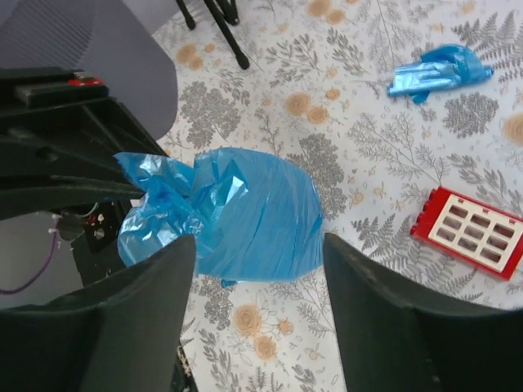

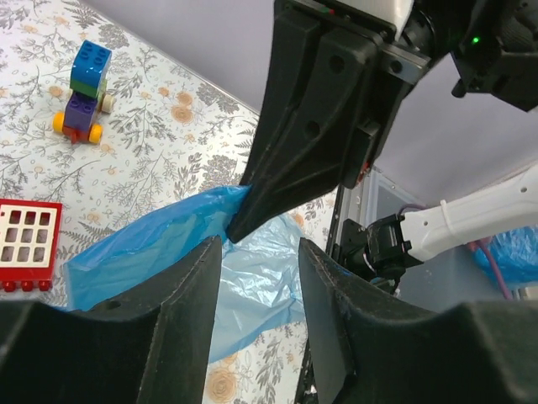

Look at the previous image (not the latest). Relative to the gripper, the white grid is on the right.
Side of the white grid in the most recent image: left.
